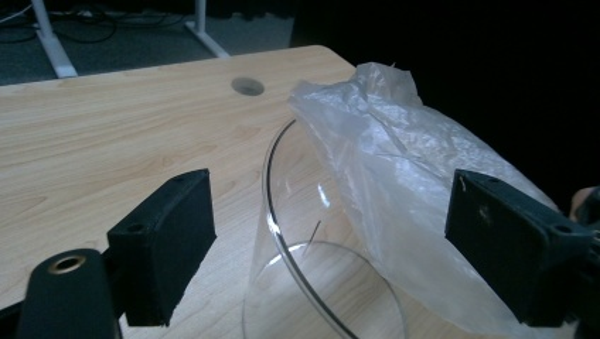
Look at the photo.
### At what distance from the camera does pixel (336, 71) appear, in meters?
Approximately 0.580 meters.

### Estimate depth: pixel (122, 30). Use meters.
Approximately 1.704 meters.

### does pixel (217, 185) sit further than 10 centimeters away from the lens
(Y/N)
Y.

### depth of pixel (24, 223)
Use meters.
Approximately 0.244 meters.

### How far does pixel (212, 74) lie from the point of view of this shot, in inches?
Approximately 18.3 inches.

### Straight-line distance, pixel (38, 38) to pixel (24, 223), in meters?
Approximately 1.707 meters.

